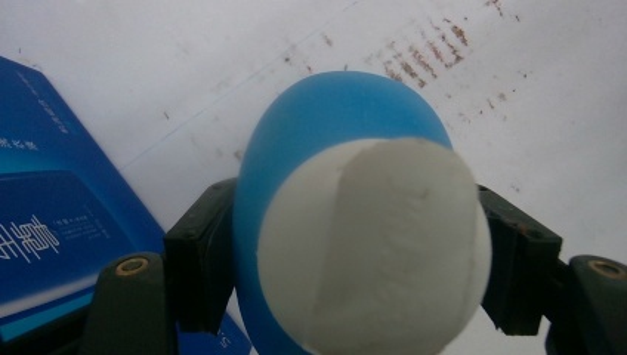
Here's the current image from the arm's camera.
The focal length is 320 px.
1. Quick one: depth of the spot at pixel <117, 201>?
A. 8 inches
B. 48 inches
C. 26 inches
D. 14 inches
A
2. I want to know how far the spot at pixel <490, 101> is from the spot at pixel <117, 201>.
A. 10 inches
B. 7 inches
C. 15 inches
A
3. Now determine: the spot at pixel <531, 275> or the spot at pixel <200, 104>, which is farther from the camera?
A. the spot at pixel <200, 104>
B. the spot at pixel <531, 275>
A
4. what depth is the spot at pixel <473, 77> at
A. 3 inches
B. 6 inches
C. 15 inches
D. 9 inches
D
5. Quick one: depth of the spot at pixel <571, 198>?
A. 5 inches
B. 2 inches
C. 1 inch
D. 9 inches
D
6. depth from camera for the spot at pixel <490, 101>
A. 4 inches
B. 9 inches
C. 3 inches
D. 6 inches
B
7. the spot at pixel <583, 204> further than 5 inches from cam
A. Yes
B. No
A
